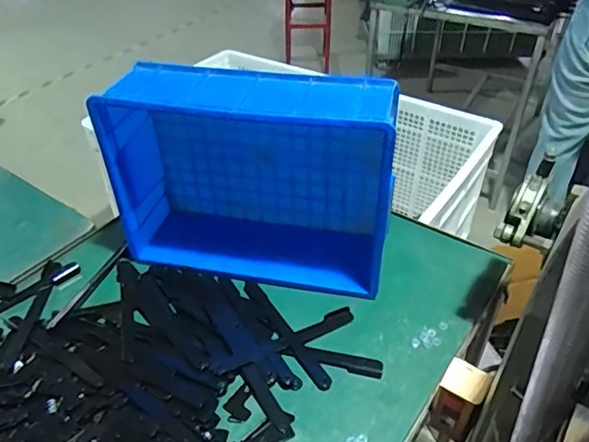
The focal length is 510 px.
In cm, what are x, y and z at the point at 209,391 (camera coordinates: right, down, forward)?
(-10.6, 21.3, 64.1)

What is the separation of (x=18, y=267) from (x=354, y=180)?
565 mm

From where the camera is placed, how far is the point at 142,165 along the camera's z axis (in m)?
0.77

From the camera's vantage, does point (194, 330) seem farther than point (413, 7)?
No

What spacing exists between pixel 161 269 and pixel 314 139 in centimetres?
30.7

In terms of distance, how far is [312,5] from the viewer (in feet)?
8.07

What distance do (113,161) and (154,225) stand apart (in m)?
0.15

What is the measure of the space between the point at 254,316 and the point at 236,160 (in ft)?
0.82

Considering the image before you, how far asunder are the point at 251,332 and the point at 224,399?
0.10m

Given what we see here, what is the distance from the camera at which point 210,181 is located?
2.760 feet

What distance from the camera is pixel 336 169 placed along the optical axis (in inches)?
30.43

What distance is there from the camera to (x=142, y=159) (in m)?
0.77

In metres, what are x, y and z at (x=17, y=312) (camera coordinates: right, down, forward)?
(-0.402, 0.132, 0.739)

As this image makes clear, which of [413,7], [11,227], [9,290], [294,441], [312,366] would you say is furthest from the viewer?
[413,7]

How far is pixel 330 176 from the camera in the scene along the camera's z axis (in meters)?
0.78

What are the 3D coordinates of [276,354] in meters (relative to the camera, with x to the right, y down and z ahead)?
(-0.024, 0.178, 0.687)

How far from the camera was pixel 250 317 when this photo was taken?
2.377ft

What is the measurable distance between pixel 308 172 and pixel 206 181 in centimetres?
17.4

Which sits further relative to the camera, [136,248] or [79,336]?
[136,248]

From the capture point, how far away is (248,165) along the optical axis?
2.577ft

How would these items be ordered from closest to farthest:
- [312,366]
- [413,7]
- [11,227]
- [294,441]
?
[294,441]
[312,366]
[11,227]
[413,7]

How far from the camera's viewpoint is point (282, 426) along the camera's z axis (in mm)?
614

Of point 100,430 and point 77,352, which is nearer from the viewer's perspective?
point 100,430
